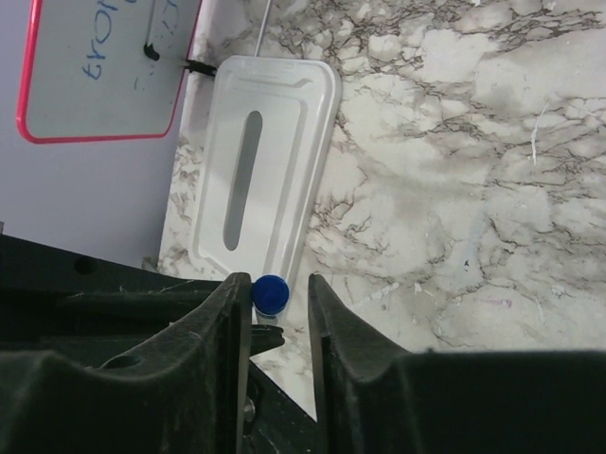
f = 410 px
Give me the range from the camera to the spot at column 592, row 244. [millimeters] Approximately 249 mm.
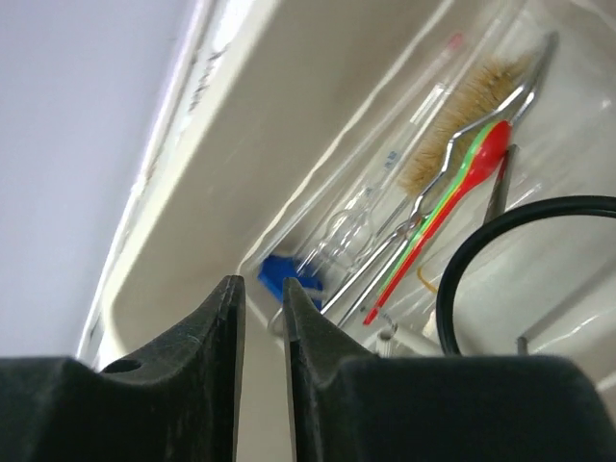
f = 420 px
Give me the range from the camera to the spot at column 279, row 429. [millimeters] Approximately 245 mm.
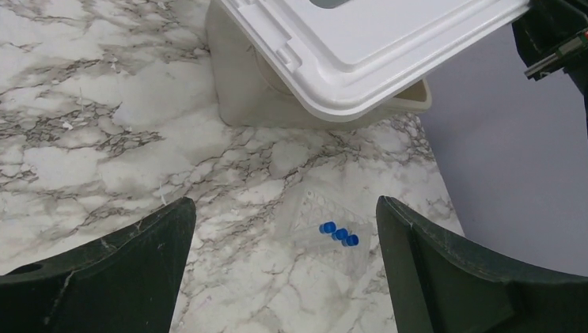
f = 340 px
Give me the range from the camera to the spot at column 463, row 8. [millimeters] Approximately 294 mm.
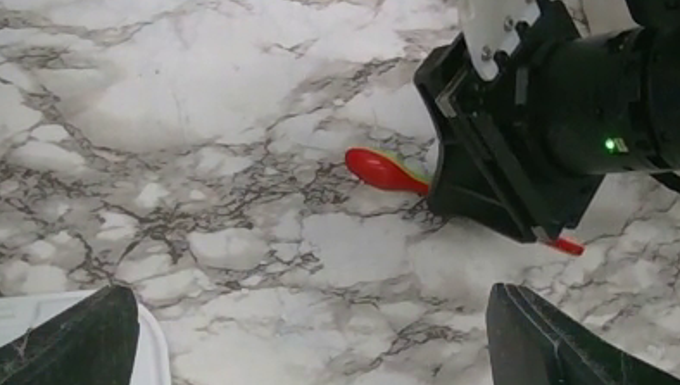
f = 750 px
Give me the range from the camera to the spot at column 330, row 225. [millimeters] Approximately 401 mm.
